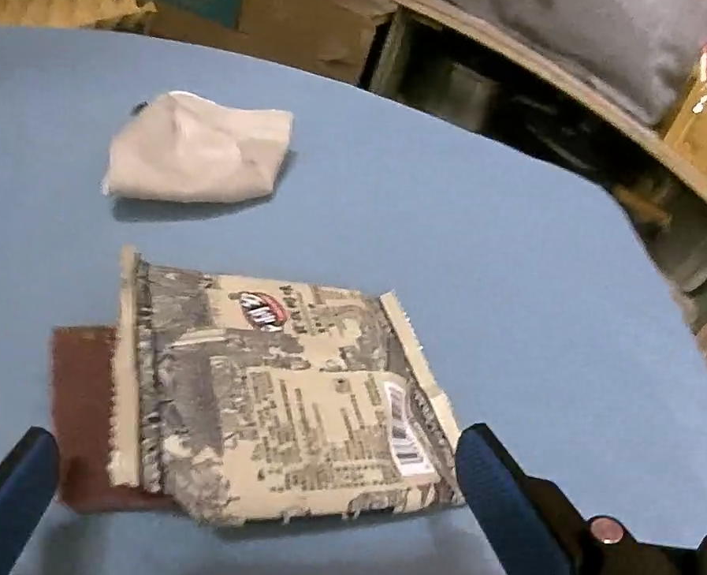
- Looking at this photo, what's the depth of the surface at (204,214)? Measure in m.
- 0.219 metres from the camera.
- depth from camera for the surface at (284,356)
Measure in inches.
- The depth is 5.9 inches.
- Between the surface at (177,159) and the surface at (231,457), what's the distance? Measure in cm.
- 14.6 centimetres or so.
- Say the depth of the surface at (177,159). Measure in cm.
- Roughly 20.8 centimetres.
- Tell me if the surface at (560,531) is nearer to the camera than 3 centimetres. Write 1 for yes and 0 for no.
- 0
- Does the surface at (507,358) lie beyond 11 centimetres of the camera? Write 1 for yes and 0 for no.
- 1
